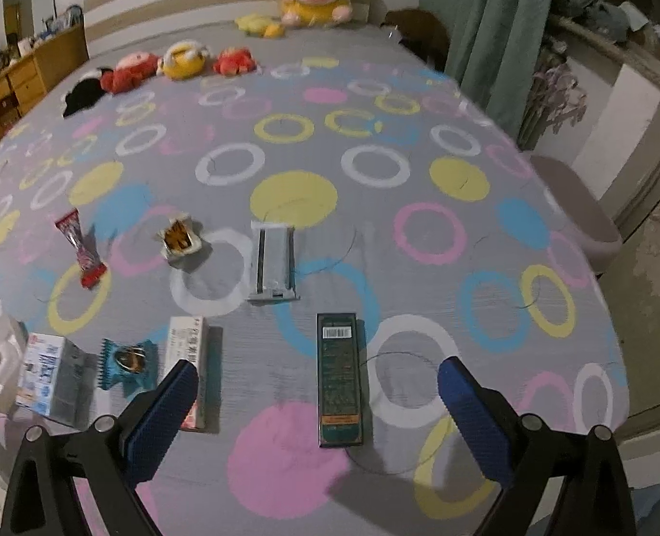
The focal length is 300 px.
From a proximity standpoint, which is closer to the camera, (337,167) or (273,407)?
(273,407)

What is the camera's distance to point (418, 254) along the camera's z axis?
0.331 m

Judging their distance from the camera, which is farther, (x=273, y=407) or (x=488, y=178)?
(x=488, y=178)

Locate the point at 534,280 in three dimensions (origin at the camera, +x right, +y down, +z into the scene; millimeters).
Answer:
(273, 14, 325)

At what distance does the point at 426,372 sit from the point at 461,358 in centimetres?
4.3

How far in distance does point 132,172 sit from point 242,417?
16.15 inches

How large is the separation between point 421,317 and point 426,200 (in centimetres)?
18.0

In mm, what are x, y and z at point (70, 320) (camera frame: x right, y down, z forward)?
(-298, 57, 239)

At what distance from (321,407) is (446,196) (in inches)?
13.04

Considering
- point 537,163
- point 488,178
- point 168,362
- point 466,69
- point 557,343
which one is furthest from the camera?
point 466,69

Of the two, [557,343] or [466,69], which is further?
[466,69]

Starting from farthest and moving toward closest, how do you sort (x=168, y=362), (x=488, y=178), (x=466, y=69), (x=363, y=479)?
(x=466, y=69) → (x=488, y=178) → (x=168, y=362) → (x=363, y=479)

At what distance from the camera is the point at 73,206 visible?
337mm

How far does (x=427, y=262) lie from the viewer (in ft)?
1.066

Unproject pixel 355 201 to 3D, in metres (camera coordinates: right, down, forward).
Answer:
(0.032, -0.085, 0.372)

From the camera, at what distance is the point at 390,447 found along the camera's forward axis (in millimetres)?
211

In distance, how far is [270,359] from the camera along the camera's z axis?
9.81 inches

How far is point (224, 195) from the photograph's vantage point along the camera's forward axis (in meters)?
0.362

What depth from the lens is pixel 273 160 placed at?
0.412m

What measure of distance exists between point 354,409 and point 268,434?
2.89 inches

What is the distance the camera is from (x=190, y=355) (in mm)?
220

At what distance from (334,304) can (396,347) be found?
0.073 metres

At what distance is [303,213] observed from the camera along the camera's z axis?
351 millimetres
